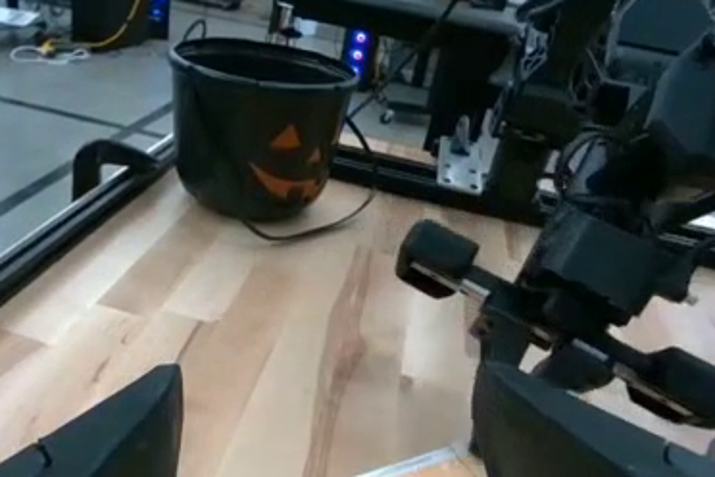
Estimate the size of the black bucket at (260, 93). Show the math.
Physical size ≈ 14.4 cm
Edge pixels: (176, 117), (335, 145)
Size in pixels = √((335 - 176)² + (145 - 117)²) = 161 px
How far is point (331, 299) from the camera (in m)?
0.491
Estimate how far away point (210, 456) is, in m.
0.338
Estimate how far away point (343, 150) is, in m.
0.717
